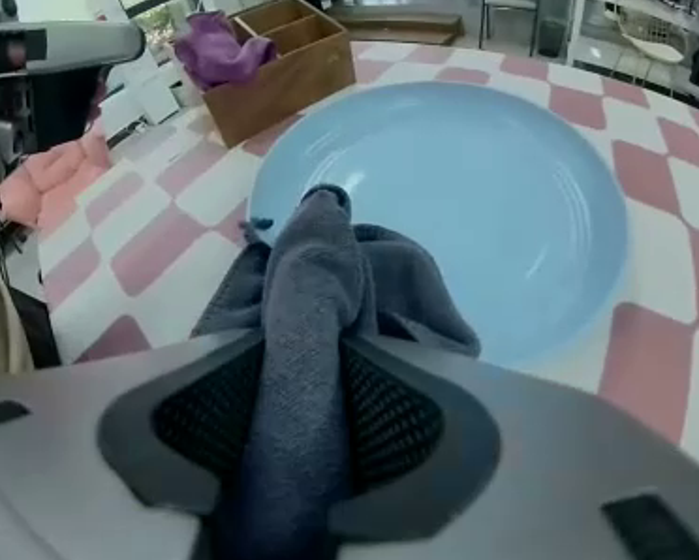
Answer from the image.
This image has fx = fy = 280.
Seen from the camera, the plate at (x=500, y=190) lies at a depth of 8 in.
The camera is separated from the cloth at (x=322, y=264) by 4 in.
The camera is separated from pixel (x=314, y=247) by 4 in.
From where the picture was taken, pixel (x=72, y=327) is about 7 in away.
